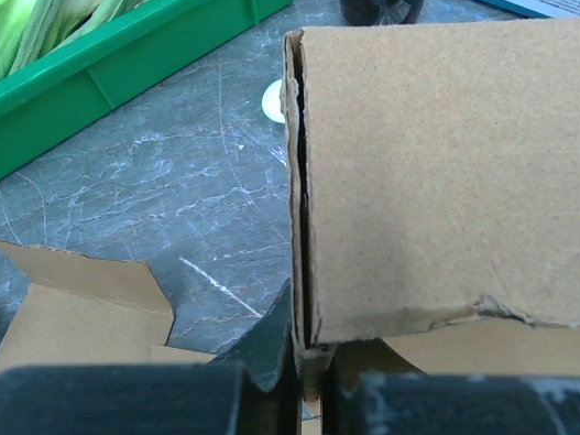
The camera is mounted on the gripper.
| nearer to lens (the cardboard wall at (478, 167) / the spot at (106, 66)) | cardboard wall at (478, 167) |
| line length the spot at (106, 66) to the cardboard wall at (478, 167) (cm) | 27.2 |
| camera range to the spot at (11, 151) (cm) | 28.2 |
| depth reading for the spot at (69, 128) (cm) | 29.9 |
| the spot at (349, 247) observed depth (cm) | 6.4 |
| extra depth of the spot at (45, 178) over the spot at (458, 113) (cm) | 22.3 |
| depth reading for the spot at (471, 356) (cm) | 20.1 |
